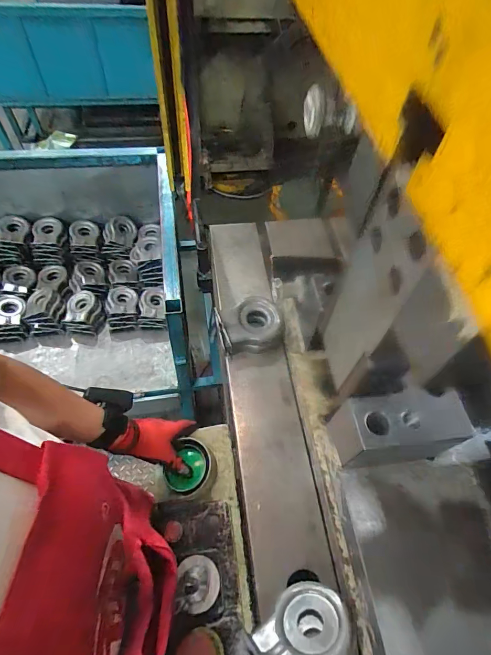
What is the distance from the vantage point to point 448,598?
41.0 cm

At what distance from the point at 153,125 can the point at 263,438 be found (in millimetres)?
2227

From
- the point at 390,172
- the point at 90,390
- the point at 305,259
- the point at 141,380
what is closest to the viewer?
the point at 390,172

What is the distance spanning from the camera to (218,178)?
7.643 ft

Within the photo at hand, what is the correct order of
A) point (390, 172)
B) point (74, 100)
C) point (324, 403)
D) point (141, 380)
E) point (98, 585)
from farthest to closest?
point (74, 100) > point (141, 380) > point (324, 403) > point (390, 172) > point (98, 585)

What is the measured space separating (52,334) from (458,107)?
117.1cm

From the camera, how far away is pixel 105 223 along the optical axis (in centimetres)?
118.6

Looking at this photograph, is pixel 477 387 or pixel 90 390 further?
pixel 90 390

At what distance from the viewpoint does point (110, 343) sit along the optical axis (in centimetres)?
114.2

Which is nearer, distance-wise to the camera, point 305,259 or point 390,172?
point 390,172

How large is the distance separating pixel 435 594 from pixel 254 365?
0.409 metres

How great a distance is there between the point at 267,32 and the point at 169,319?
5.392 ft

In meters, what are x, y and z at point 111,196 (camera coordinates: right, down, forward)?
(-0.419, -0.413, 1.155)

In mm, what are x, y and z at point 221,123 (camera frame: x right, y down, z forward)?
(-144, -1204, 2173)

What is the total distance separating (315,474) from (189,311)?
141.8 centimetres

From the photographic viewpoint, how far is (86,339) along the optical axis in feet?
3.714

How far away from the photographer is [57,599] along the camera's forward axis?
8.87 inches

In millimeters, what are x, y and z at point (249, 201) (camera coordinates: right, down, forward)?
(26, -835, 2443)

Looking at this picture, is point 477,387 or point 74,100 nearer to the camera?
point 477,387

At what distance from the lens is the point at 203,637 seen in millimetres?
479

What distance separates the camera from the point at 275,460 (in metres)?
0.595

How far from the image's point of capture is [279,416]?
0.634 m

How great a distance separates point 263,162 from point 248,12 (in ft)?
2.433
